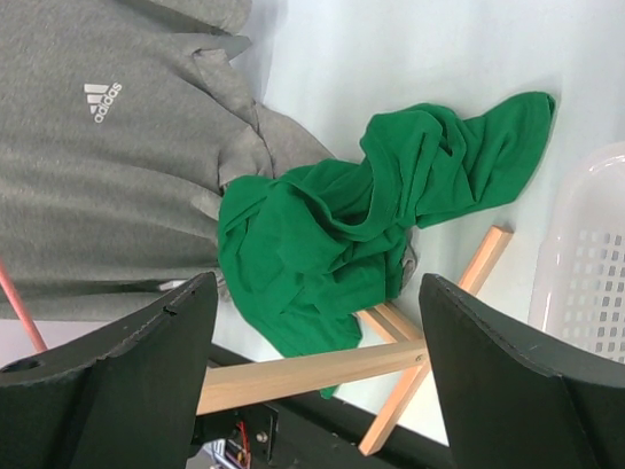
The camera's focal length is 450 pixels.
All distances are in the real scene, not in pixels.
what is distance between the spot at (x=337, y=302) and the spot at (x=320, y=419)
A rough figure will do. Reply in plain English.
Close to 0.19 m.
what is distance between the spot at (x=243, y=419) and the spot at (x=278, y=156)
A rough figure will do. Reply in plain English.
Close to 0.38 m.
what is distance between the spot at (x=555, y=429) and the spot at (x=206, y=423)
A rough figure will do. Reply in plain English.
Close to 0.62 m.
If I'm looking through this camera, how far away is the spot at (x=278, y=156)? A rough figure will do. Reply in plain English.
It's roughly 0.64 m from the lens.
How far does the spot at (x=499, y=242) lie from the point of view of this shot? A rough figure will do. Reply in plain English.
Depth: 0.38 m.
